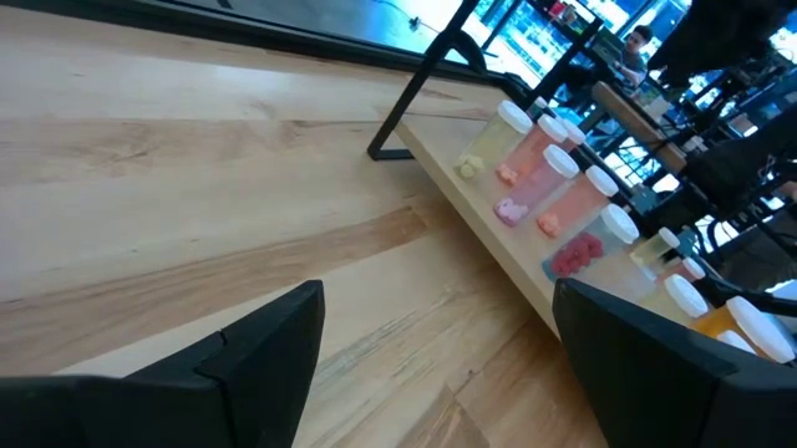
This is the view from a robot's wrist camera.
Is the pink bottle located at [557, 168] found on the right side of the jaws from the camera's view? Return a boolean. true
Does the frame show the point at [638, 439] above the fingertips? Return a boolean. false
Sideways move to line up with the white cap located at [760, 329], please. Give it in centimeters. 21.1 cm to the right
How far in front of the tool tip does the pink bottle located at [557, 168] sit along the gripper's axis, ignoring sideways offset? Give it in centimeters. approximately 16.9 cm
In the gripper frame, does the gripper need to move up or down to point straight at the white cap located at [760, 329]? down
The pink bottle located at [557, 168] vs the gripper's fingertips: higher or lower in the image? higher
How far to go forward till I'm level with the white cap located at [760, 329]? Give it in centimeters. approximately 11.5 cm
